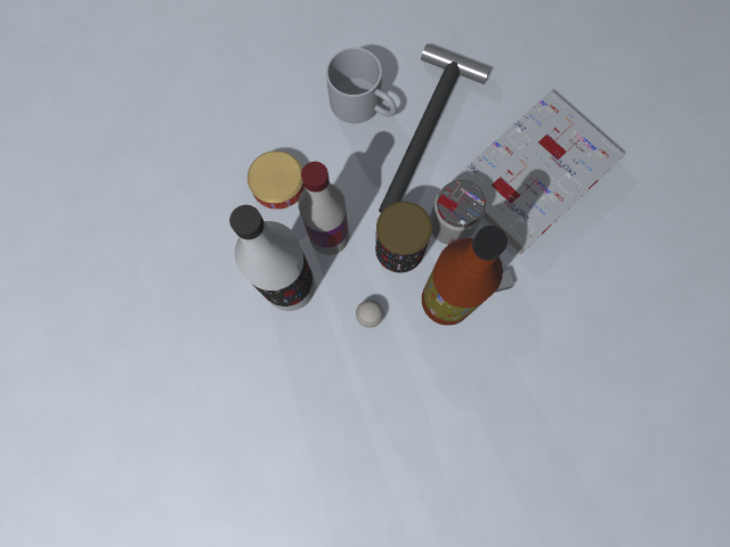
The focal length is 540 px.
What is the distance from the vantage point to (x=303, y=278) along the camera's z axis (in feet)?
2.278

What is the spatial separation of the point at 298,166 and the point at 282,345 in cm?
26.7

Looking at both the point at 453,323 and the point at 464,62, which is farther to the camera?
the point at 464,62

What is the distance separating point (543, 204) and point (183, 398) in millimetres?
596

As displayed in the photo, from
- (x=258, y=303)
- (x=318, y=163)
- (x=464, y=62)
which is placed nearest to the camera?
(x=318, y=163)

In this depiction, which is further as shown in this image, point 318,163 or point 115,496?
point 115,496

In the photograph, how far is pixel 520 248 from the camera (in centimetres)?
81.1

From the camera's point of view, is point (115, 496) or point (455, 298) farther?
point (115, 496)

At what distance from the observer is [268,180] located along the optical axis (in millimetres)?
813

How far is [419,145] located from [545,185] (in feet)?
0.656

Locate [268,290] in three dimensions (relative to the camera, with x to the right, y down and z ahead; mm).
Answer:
(-116, 20, 654)

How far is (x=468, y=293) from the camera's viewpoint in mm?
601

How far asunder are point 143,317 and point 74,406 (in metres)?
0.153

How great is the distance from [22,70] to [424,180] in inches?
27.10

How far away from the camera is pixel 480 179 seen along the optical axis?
82.2 centimetres

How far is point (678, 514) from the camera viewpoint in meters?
0.734

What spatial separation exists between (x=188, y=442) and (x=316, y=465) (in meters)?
0.181

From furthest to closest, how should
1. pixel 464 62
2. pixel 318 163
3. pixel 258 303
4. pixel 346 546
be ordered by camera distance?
pixel 464 62
pixel 258 303
pixel 346 546
pixel 318 163

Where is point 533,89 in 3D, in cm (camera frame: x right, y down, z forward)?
(27.3, -29.9, 88.4)

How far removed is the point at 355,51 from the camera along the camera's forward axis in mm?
821

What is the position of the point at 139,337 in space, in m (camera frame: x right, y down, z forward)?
(-0.329, 0.094, 0.795)

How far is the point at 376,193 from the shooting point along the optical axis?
2.770 ft

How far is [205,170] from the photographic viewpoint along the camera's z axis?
0.855 m
